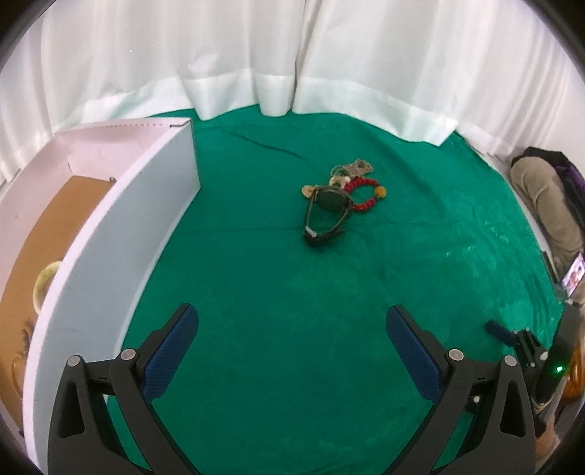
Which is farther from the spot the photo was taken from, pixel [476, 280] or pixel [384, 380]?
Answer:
Pixel [476, 280]
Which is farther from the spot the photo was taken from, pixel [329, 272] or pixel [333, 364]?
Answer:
Pixel [329, 272]
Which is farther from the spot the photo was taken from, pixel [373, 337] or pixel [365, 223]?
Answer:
Pixel [365, 223]
